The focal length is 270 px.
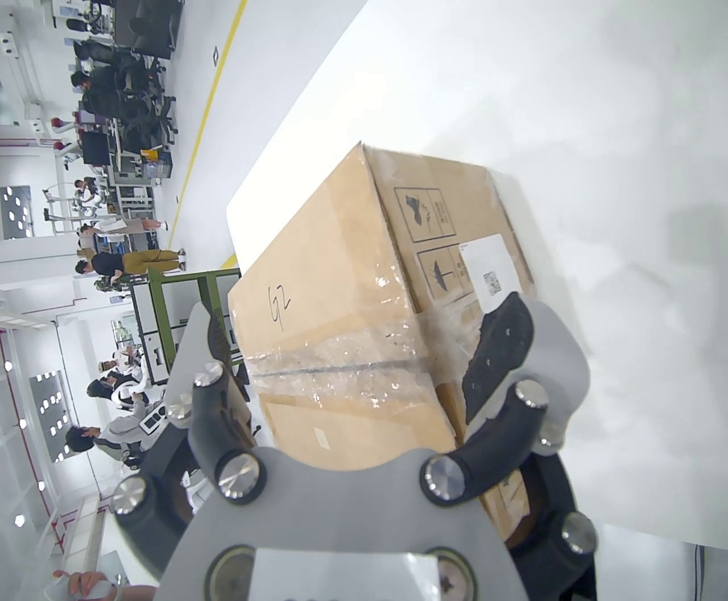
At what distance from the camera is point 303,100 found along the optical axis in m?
0.423

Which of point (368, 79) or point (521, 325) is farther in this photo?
point (368, 79)

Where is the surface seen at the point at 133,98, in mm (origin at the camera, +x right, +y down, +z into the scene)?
(-2652, -2320, 3038)

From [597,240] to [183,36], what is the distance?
4.347 metres

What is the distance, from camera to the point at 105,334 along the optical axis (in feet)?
16.121

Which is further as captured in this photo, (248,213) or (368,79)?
(248,213)

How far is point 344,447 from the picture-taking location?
0.222m

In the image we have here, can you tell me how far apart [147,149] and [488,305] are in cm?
485.5

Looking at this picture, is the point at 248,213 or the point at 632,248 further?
the point at 248,213

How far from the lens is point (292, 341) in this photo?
0.804ft

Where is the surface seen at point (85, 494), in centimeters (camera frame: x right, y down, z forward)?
(-472.3, 358.0, 427.7)

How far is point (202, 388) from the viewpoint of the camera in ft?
0.253

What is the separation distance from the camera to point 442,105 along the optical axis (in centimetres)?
26.1

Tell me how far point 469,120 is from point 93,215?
6.108 meters

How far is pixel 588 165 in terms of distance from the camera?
18.9 centimetres

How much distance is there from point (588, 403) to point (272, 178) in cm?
59.1

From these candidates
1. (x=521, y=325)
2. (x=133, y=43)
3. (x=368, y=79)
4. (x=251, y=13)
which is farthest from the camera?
(x=133, y=43)

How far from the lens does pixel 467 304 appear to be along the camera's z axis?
168 millimetres

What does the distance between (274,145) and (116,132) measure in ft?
13.844

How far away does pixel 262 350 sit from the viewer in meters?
0.311

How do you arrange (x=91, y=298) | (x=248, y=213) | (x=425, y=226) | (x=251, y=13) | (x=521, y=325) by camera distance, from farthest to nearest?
(x=91, y=298)
(x=251, y=13)
(x=248, y=213)
(x=425, y=226)
(x=521, y=325)

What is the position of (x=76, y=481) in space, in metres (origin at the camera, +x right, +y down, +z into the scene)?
(-4.831, 3.324, 4.232)

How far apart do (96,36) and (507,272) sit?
15.462 ft
